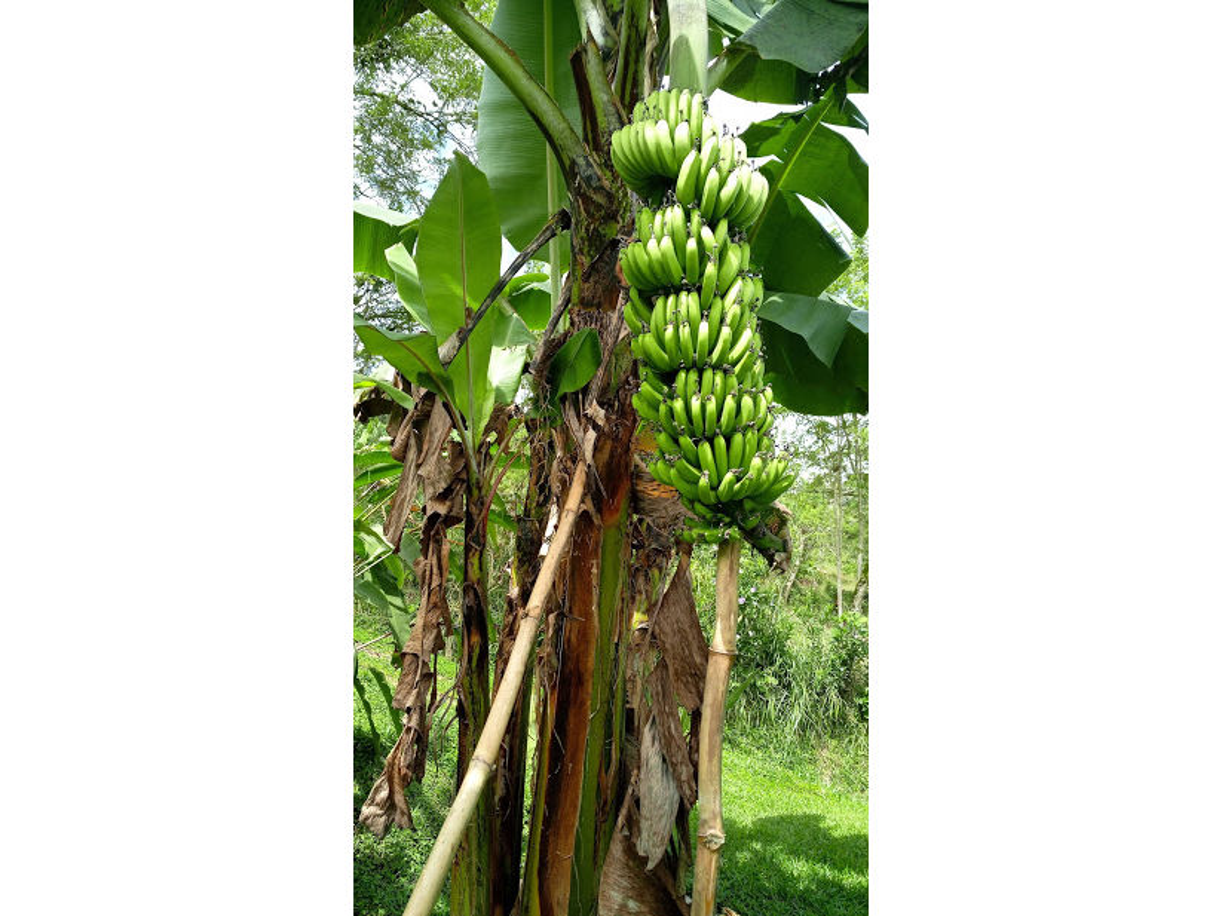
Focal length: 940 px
Need to know the nearer one: the large green banana leaf at pixel [455, 302] or the hanging dead leaf at pixel [682, 637].
(1) the hanging dead leaf (2) the large green banana leaf

1

Camera-to-bunch of green banana at pixel [697, 313] range?
(1) 1.9 m (2) 3.5 m

1

Out of point [728, 334] and point [576, 631], which is closer in?
(1) point [728, 334] (2) point [576, 631]

1

Looking at this photo, is point [713, 260] farther from the camera than point [544, 54]?
(1) Yes (2) No

2

